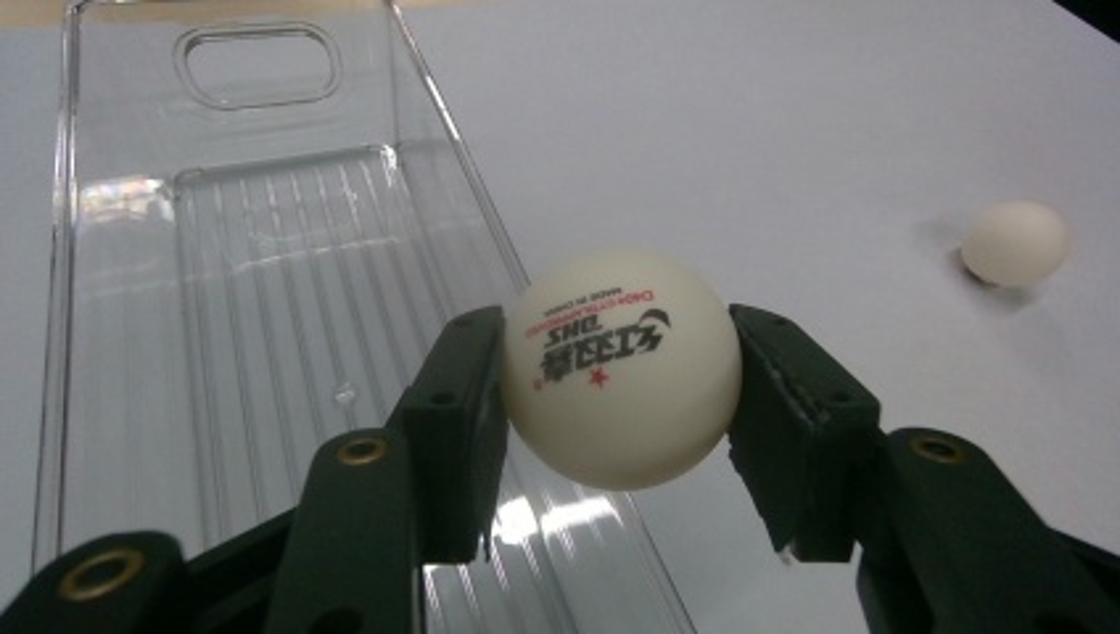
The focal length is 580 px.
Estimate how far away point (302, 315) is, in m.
0.21
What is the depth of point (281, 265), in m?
0.22
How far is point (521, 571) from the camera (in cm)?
17.3
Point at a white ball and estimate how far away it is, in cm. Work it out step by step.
Pixel: (1015, 241)
Endpoints: (1015, 202), (1015, 286)
Apparent span = 286 - 202 = 84 px
True span ~ 3.8 cm
Distance from the camera = focal length * true span / apparent span = 580 * 3.8 / 84 = 26.2 cm
